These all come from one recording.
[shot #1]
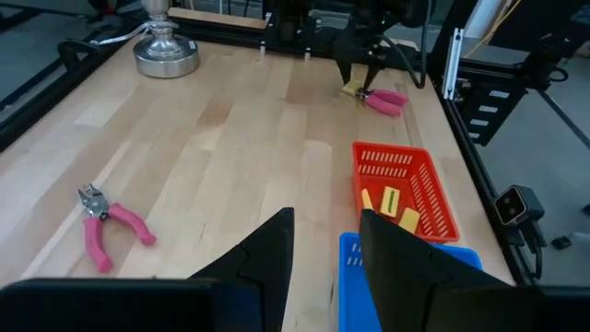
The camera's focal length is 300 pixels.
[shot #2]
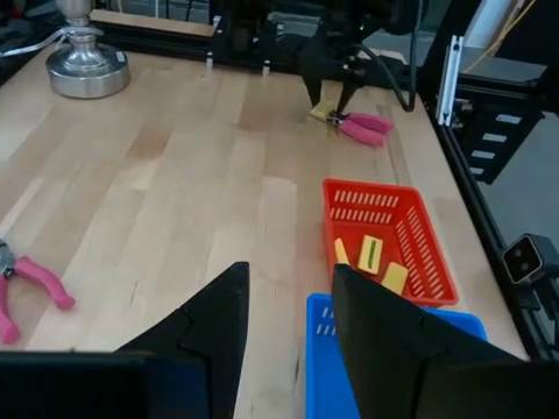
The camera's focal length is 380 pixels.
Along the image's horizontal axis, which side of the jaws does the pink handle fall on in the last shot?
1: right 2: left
2

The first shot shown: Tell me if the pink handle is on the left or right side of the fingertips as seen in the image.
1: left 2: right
1

